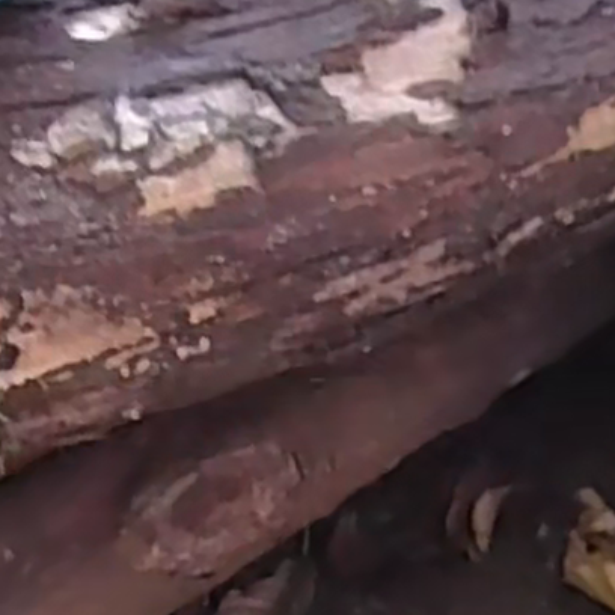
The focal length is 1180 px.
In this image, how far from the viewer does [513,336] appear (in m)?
0.97

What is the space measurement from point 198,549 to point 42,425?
0.785ft

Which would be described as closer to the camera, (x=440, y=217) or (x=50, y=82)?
(x=50, y=82)

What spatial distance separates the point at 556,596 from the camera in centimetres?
96.1

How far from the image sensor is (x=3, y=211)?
1.705ft

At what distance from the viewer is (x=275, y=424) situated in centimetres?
84.8

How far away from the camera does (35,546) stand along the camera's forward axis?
769 millimetres

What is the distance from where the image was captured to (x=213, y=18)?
634 millimetres

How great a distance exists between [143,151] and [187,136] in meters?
0.03

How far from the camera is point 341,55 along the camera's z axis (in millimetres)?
666

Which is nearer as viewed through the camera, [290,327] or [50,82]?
[50,82]

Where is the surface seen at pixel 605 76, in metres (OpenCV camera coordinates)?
(0.191, -0.149, 0.762)

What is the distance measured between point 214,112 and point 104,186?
78 millimetres

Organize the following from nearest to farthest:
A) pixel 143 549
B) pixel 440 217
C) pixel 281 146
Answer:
1. pixel 281 146
2. pixel 440 217
3. pixel 143 549

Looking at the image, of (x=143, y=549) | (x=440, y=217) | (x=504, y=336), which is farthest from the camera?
(x=504, y=336)

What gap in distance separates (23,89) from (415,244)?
0.24 m

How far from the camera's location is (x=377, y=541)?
1068 mm

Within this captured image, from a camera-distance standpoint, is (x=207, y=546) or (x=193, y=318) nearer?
(x=193, y=318)

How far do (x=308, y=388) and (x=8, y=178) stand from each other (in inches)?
15.13

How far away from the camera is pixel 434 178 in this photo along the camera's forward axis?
0.67 meters

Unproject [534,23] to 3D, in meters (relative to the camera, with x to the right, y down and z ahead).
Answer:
(0.144, -0.181, 0.750)

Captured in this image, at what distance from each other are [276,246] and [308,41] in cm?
12.4

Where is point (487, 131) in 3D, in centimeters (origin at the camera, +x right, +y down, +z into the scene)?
(10.6, -10.4, 69.8)
